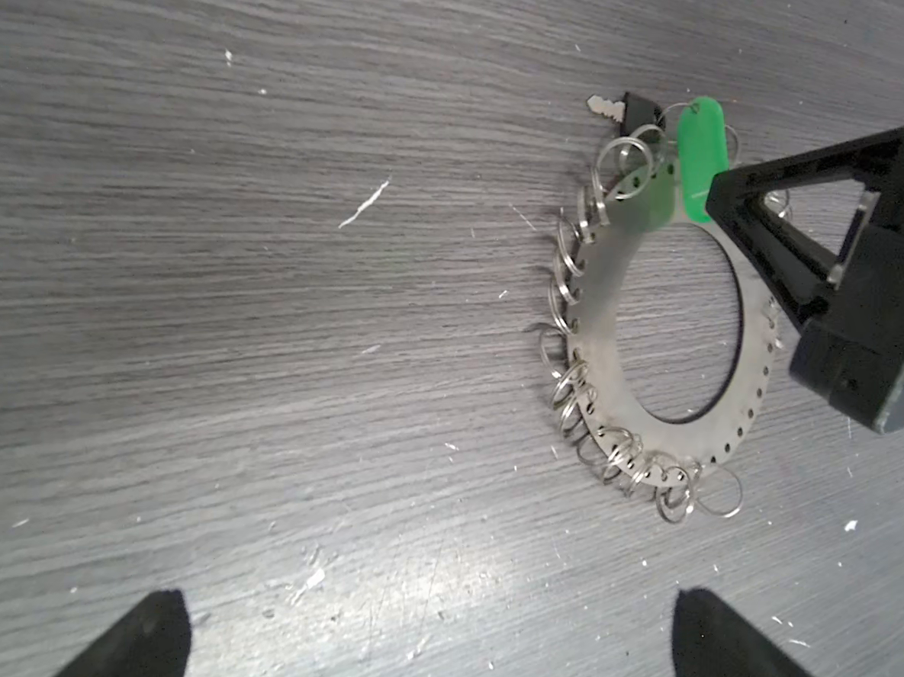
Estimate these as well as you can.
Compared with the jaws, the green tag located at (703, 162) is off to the right.
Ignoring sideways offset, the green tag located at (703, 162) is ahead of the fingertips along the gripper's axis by 0.16 meters.
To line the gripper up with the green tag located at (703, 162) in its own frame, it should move 0.12 meters right and 0.05 meters up.
